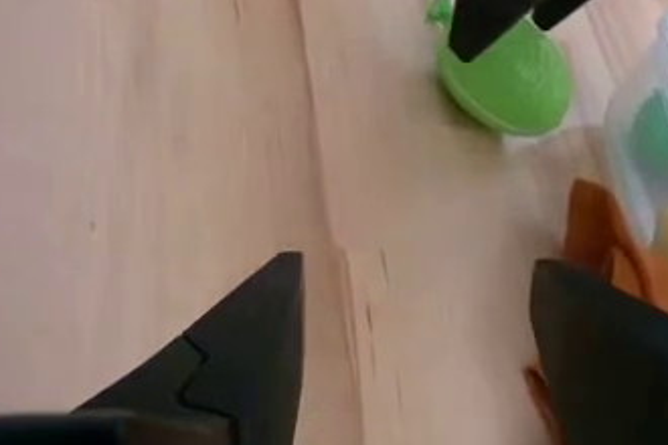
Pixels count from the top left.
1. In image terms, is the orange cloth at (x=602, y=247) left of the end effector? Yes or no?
No
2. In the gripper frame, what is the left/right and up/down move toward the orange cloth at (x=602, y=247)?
Right by 9.5 centimetres and down by 7.1 centimetres
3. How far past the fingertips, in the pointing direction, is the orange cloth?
Roughly 15.4 centimetres
